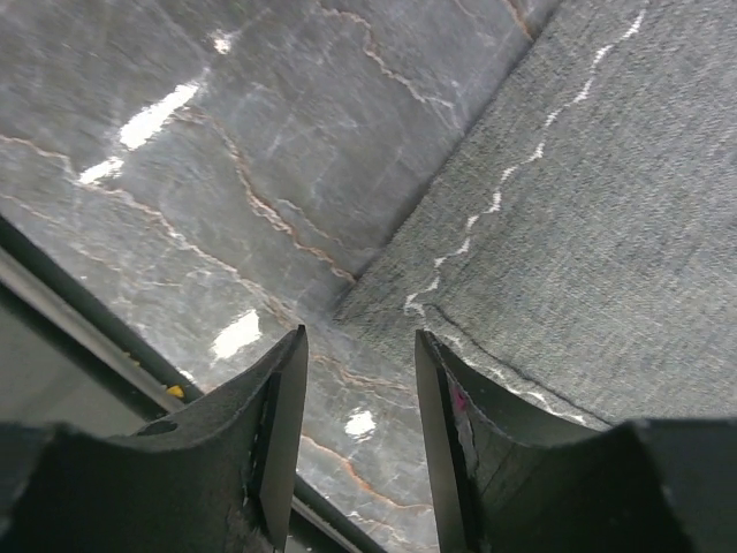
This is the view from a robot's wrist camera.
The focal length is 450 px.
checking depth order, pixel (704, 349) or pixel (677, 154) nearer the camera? pixel (677, 154)
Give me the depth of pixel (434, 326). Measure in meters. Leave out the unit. 0.165
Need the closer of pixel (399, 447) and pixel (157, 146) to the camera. pixel (157, 146)
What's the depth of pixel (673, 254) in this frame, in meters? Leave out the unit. 0.162
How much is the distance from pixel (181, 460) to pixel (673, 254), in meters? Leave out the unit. 0.176
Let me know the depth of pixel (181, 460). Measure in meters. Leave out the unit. 0.048
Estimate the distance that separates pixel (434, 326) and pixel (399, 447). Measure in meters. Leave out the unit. 0.057
